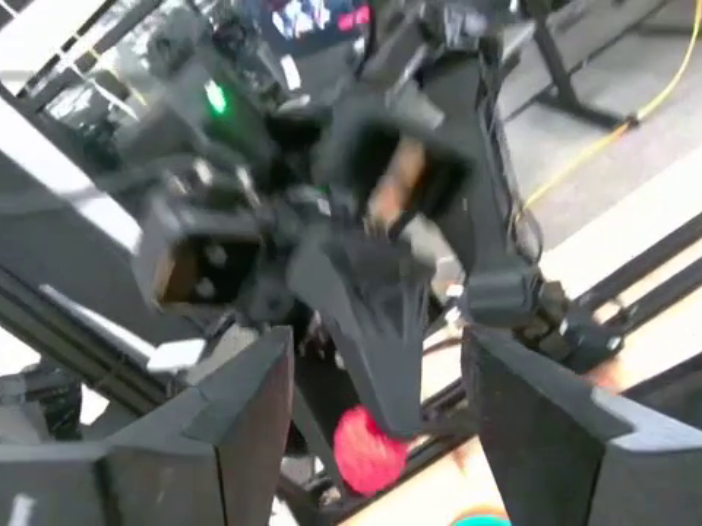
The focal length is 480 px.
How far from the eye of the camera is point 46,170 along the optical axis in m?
2.94

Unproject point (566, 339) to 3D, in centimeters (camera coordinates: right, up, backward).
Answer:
(24.5, -8.7, -54.3)

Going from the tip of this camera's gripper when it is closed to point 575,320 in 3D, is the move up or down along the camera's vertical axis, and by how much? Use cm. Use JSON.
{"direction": "down", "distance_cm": 4.7}

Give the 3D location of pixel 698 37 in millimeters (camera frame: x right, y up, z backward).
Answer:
(1773, 1155, -2443)

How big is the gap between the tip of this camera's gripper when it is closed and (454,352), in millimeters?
598

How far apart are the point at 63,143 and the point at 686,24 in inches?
148.34

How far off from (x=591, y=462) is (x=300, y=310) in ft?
0.52

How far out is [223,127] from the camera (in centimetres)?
22.4

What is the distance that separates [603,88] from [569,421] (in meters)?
3.03

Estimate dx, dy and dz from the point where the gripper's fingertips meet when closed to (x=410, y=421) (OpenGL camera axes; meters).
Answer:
(0.011, -0.032, -0.043)

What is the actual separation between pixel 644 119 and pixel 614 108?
0.711 ft

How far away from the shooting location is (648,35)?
2.71 meters

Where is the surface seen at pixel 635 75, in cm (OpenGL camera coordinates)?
(149.7, 99.1, -251.3)

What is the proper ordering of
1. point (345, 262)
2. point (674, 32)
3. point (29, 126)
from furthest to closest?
1. point (29, 126)
2. point (674, 32)
3. point (345, 262)

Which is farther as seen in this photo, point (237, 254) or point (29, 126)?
point (29, 126)

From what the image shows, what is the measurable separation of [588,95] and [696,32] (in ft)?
1.87

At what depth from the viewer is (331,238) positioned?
0.603 ft

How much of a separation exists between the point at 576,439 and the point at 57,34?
3.76m

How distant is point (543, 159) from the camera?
244.9 cm

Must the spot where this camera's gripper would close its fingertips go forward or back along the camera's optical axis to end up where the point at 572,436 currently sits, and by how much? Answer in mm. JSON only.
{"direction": "back", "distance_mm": 45}

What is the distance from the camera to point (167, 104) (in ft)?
0.72

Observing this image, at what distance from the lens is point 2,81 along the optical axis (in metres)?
2.83

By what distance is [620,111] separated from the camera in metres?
2.37

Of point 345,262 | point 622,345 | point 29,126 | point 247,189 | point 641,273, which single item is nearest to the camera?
point 345,262

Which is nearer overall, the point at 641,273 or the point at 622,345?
the point at 622,345

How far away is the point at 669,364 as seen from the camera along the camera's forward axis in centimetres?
49.7

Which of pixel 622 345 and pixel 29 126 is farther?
pixel 29 126
